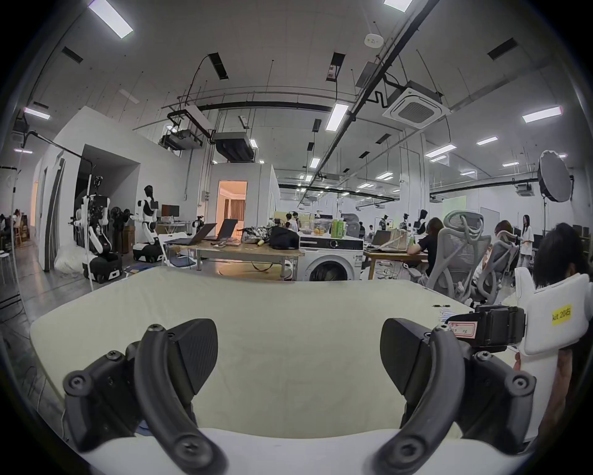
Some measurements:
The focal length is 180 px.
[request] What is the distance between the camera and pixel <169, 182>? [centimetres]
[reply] around 442.5 cm
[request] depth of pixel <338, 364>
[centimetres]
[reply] around 39.9 cm
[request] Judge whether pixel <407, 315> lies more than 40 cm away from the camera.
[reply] yep
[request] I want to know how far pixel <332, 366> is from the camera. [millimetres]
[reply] around 391 mm
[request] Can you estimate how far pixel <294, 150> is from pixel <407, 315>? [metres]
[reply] around 8.764 m
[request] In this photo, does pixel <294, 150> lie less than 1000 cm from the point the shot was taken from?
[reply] yep
